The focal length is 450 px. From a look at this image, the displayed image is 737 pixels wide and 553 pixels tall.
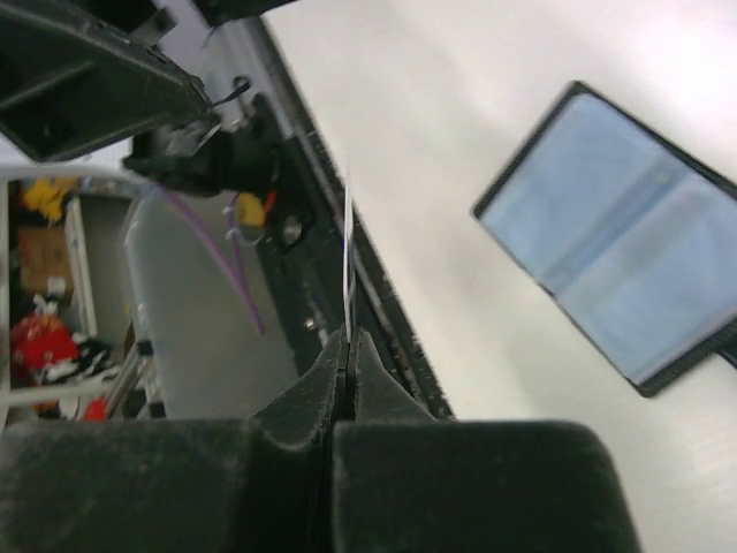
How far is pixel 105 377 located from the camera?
1899 mm

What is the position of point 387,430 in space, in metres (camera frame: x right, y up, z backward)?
(0.001, -0.011, -0.034)

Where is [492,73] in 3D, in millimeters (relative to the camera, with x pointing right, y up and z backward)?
(84, 143, -312)

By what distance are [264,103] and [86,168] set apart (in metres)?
0.21

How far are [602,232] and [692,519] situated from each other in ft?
0.50

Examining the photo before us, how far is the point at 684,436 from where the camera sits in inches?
8.90

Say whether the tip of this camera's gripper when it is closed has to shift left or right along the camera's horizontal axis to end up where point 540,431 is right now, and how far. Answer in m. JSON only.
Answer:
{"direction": "right", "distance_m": 0.019}

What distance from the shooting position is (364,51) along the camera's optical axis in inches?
16.11

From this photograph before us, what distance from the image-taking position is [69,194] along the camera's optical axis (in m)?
2.31

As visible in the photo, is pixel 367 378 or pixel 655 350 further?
pixel 655 350

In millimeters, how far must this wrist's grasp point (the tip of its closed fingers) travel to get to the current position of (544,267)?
169

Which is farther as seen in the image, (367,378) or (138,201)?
(138,201)

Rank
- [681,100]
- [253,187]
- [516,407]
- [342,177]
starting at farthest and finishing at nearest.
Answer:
[253,187]
[342,177]
[516,407]
[681,100]

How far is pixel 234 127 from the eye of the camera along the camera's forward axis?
57.6 centimetres

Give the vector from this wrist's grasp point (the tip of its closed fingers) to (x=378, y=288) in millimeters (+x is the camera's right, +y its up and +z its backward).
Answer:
(12, 11, -244)

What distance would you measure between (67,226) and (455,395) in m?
2.55

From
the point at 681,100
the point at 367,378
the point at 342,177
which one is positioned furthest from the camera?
the point at 342,177

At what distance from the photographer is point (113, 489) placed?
31mm

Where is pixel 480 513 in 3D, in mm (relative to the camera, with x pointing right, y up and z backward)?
(7, -16, -30)

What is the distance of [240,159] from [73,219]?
90.06 inches

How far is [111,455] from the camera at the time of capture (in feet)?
0.11

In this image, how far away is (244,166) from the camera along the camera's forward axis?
462 millimetres

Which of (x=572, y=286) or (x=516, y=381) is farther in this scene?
(x=516, y=381)

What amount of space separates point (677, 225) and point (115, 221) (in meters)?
2.84

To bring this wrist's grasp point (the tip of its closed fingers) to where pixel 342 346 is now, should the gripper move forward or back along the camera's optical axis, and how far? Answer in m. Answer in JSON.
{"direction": "back", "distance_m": 0.025}

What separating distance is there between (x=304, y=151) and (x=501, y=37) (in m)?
0.23

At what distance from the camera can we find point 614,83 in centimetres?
25.4
